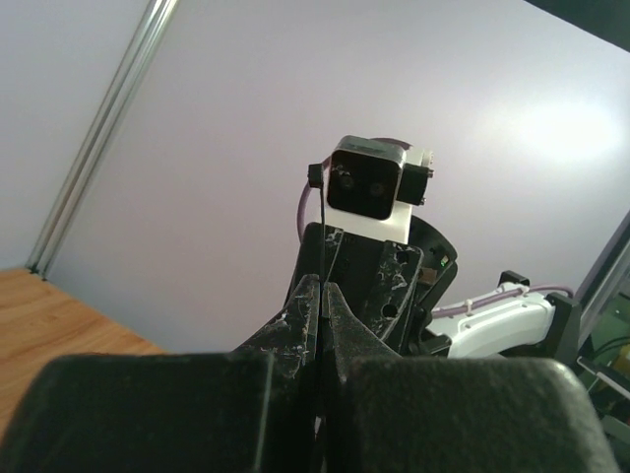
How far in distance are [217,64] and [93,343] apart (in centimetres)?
57.7

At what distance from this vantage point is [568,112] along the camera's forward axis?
2.392ft

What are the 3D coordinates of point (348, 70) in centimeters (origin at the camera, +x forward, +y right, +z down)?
(75.9, 5.5, -33.5)

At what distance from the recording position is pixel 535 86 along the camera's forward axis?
731mm

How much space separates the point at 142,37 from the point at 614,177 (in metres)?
0.968

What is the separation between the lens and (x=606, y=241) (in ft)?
2.413

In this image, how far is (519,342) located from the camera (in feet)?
1.411

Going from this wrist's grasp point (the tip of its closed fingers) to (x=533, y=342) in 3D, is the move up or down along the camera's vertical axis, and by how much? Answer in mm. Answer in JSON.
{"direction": "down", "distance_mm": 101}

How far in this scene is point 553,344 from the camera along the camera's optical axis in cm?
44.1

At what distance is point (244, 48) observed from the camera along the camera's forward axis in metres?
0.773

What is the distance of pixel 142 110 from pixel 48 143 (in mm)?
184

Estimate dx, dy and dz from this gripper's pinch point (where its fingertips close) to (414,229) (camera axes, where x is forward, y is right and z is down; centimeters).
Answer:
(14.4, 7.2, -2.7)

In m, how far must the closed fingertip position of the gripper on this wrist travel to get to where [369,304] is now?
0.057

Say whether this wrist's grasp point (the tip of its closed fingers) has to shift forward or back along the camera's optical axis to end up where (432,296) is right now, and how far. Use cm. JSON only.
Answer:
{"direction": "forward", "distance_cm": 16.7}

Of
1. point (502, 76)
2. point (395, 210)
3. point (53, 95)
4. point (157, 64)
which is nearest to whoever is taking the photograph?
point (395, 210)

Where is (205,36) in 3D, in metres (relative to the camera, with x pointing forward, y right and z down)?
(0.777, -0.236, -0.413)

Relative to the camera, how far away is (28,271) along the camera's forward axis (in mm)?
755

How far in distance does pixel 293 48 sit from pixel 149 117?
1.085 feet

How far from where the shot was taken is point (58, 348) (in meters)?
0.597

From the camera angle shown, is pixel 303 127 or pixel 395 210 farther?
pixel 303 127

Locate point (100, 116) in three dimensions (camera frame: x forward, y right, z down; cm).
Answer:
(77.9, -45.1, -25.2)

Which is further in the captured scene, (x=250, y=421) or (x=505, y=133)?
(x=505, y=133)

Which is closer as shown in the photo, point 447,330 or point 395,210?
point 395,210

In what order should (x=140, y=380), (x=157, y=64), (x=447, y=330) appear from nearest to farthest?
(x=140, y=380), (x=447, y=330), (x=157, y=64)

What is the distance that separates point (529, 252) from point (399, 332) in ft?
2.164

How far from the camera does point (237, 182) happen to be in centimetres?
78.8

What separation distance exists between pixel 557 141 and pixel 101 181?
927 mm
